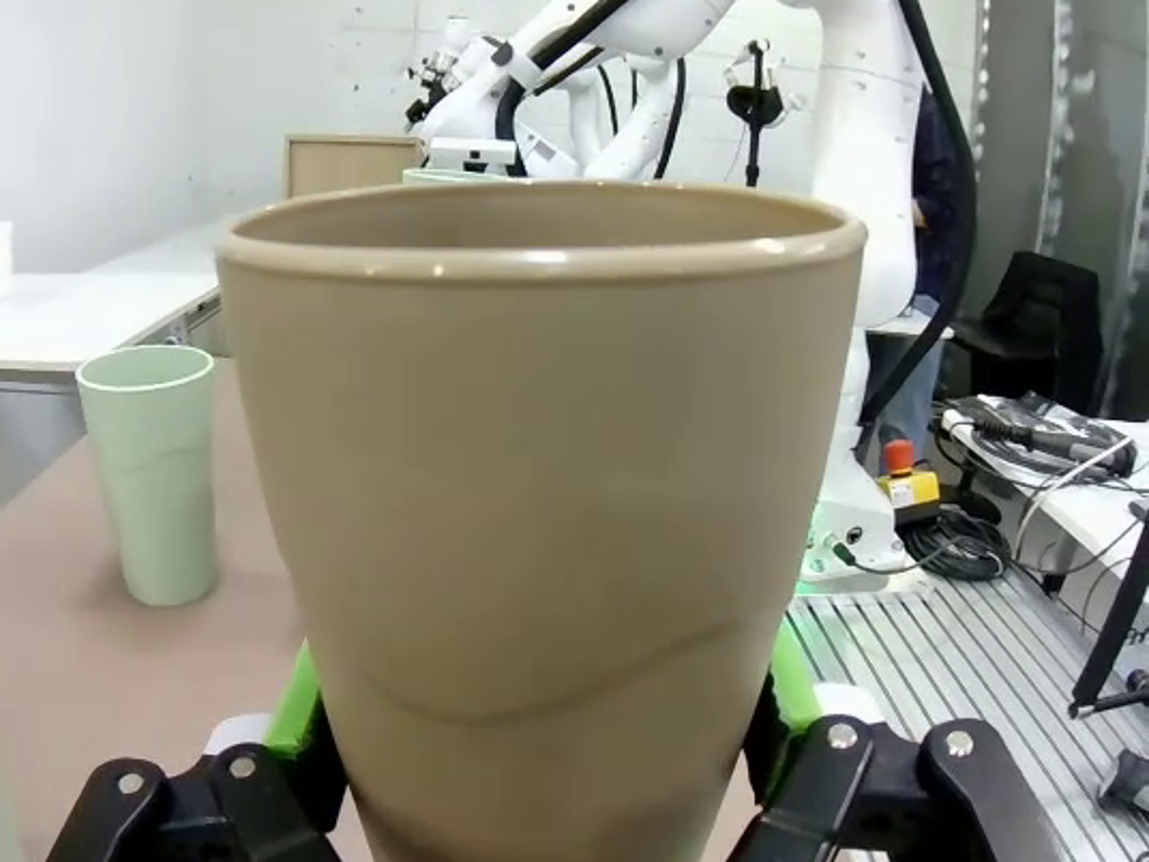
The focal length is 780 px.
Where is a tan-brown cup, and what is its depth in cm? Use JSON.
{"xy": [541, 404], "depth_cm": 6.2}
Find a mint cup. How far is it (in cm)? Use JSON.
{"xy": [146, 393], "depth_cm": 42.3}
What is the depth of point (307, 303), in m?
0.064
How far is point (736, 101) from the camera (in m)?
1.976
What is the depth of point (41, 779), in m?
0.329
